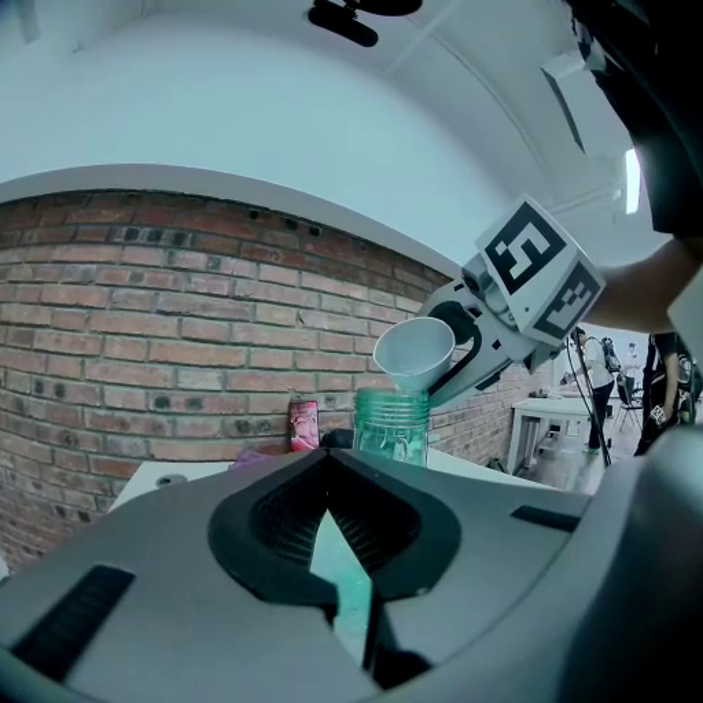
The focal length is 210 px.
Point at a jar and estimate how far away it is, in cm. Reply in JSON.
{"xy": [390, 420], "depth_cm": 14.6}
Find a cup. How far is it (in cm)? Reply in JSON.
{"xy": [415, 356], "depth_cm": 20.8}
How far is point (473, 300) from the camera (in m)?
0.174
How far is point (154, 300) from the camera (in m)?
0.417
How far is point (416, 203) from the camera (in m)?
0.642
